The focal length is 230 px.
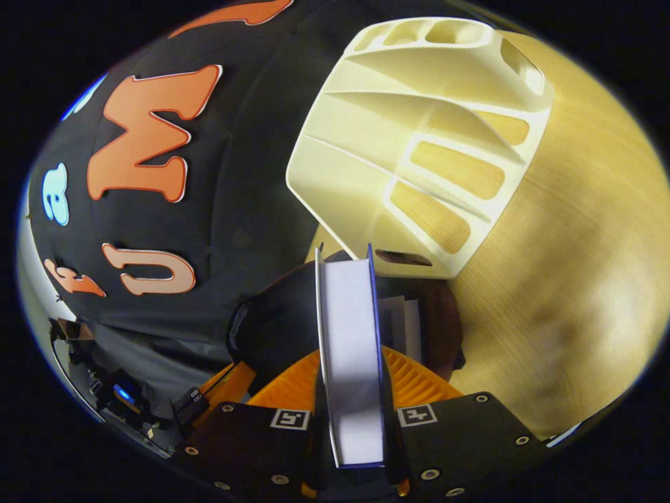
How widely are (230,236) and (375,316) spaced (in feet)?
1.817

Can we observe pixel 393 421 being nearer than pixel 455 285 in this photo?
Yes

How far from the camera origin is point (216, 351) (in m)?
0.849

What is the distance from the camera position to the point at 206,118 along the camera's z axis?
317mm

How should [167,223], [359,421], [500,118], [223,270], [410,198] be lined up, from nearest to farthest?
[359,421] < [500,118] < [410,198] < [167,223] < [223,270]

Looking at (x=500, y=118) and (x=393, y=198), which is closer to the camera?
(x=500, y=118)

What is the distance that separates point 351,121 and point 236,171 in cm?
30.4

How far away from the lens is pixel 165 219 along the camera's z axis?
1.438 ft

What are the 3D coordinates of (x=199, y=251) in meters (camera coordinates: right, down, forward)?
(-0.386, -0.001, 0.559)

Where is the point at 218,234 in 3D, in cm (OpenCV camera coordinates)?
(-31.5, -5.4, 55.0)

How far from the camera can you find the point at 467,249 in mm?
228

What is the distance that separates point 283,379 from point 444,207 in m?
0.270

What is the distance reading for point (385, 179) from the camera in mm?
340

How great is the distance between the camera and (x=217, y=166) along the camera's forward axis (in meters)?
0.417

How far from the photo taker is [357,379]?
10.6 cm

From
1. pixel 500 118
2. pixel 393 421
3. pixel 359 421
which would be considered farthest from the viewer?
pixel 500 118

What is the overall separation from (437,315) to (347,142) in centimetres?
29.3

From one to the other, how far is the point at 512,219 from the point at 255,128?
0.487 meters

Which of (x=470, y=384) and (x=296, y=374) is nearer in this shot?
(x=296, y=374)

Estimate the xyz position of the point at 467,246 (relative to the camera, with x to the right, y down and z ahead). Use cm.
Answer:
(15.3, -0.7, 22.7)

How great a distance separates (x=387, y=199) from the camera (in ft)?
1.159

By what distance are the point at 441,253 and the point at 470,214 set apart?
0.224 feet

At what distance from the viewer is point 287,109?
384mm
